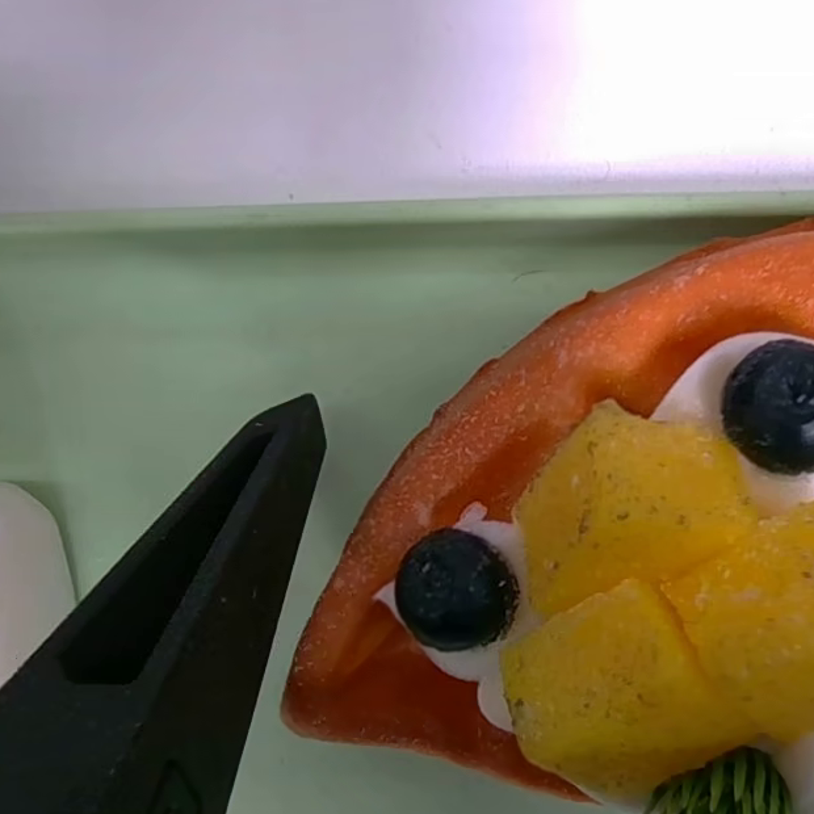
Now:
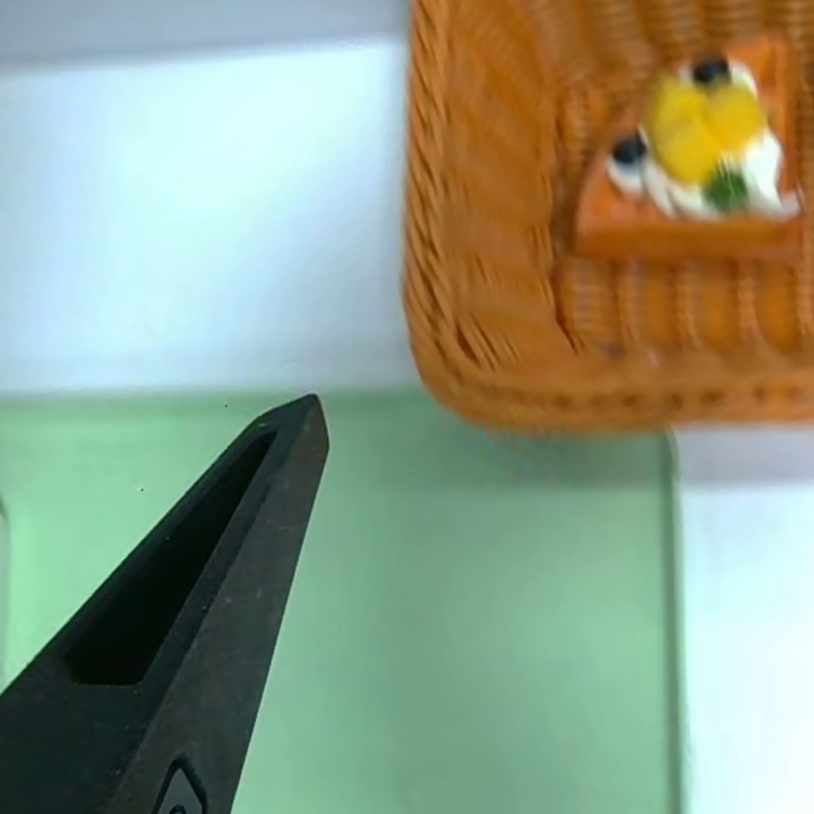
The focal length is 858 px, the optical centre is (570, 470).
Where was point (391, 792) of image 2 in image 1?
out of view
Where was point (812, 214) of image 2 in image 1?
out of view
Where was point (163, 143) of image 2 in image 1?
out of view
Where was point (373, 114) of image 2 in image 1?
out of view
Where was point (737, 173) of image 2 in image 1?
out of view
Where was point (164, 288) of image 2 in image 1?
out of view
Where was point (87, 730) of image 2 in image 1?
on the gripper
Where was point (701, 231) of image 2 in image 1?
out of view
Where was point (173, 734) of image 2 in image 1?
on the gripper
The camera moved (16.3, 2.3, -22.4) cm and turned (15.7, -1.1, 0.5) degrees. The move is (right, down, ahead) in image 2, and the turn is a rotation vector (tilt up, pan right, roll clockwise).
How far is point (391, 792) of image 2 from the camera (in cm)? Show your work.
In image 1: out of view, so can't triangulate
Depth by eye ≈ 33.0 cm
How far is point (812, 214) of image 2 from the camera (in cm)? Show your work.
In image 1: out of view, so can't triangulate
Depth by eye ≈ 34.5 cm
